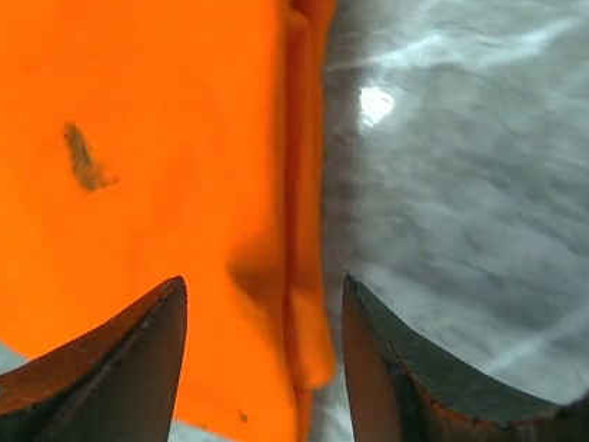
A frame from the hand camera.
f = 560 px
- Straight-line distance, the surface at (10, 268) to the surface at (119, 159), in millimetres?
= 89
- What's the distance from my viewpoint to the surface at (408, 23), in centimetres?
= 13.5
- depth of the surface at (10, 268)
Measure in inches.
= 8.8
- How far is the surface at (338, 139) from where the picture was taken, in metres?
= 0.156
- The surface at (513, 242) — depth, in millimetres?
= 145
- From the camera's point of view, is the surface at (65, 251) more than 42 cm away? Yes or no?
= no
